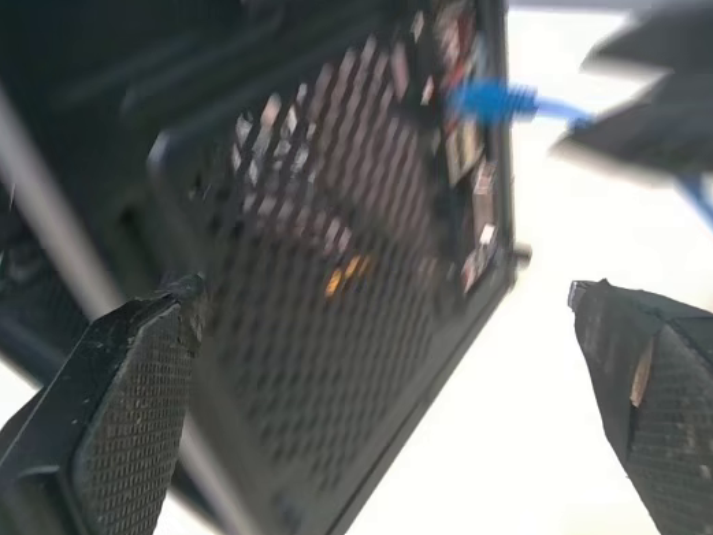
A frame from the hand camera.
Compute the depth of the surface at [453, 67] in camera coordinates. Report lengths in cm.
19.6 centimetres.

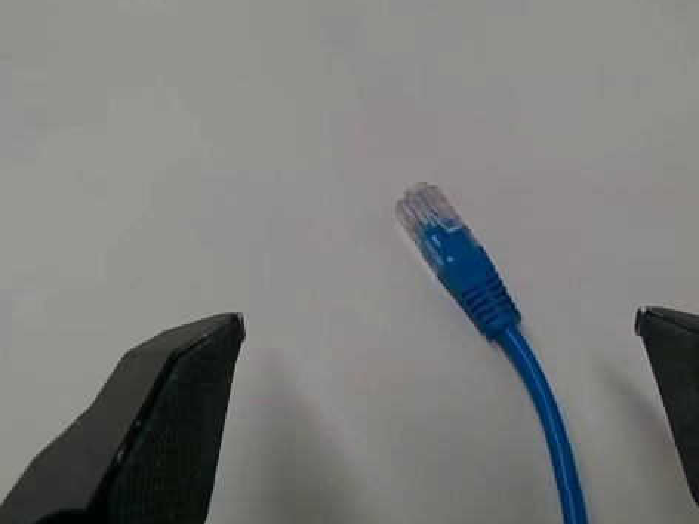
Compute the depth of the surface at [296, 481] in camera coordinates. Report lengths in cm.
11.4 centimetres.

